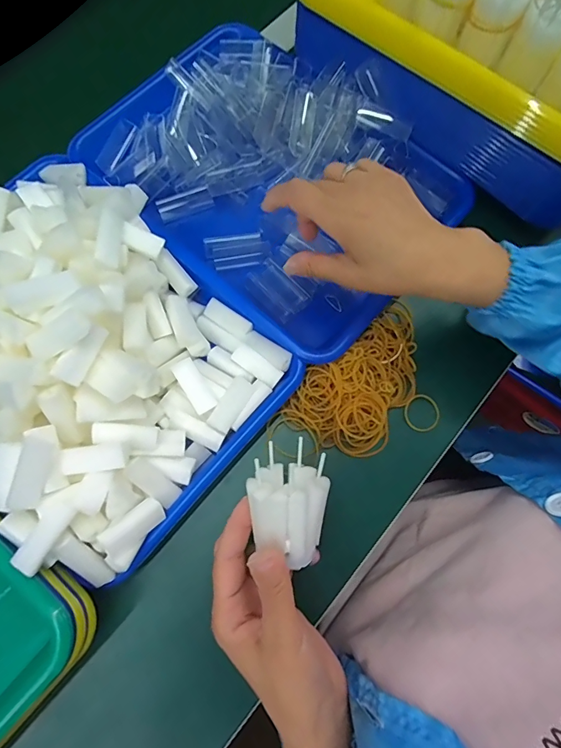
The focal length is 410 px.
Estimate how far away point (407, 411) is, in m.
0.36
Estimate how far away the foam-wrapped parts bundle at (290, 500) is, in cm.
25.8
